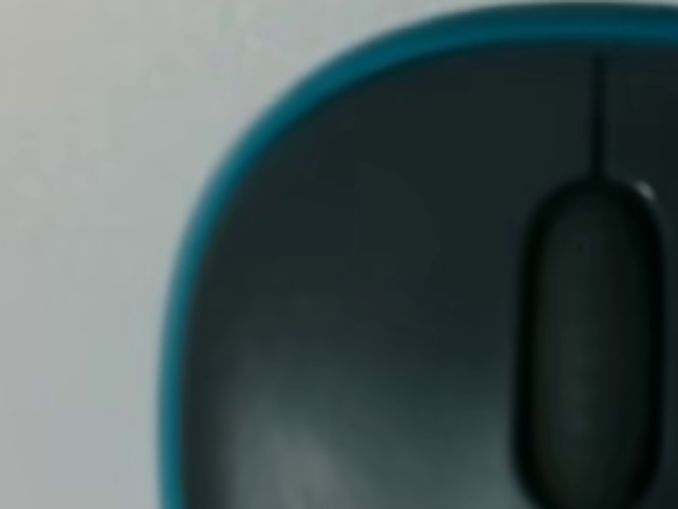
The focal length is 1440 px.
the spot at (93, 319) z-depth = 0.164 meters.
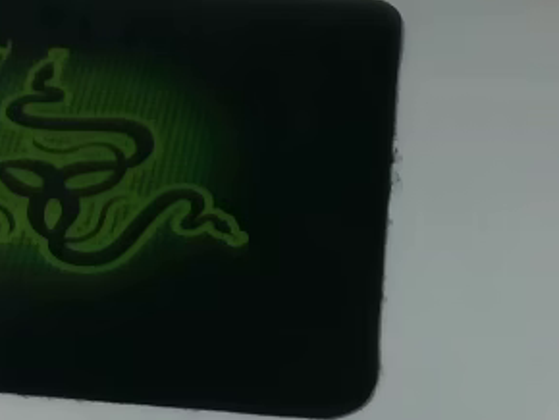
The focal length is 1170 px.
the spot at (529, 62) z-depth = 0.556 meters.
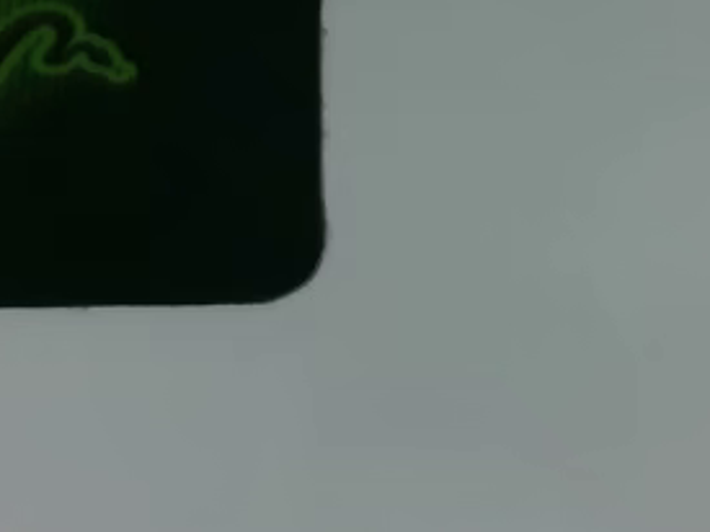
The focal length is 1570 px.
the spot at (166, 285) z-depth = 0.430 meters.
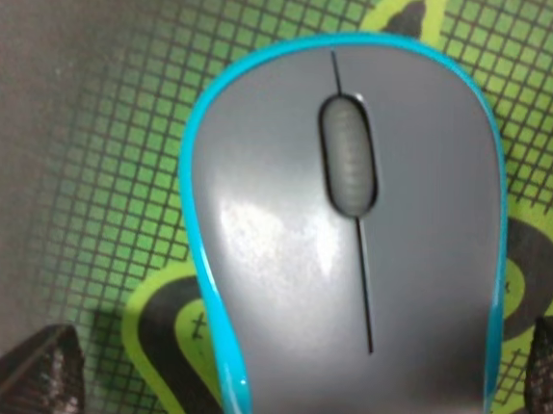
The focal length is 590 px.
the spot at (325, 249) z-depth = 0.096 meters.
